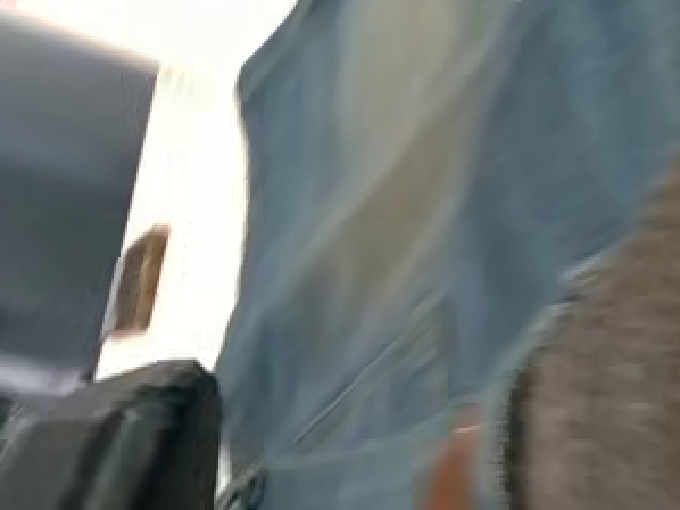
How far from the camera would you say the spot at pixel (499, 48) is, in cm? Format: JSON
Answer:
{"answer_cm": 22.8}
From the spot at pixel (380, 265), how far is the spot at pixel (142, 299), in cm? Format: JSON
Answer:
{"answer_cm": 40.5}
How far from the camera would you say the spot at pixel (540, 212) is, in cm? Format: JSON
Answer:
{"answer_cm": 18.8}
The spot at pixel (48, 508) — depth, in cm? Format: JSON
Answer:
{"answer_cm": 6.4}
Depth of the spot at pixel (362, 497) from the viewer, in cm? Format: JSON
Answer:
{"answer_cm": 22.8}
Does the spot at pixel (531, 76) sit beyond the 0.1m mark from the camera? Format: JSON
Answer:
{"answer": true}
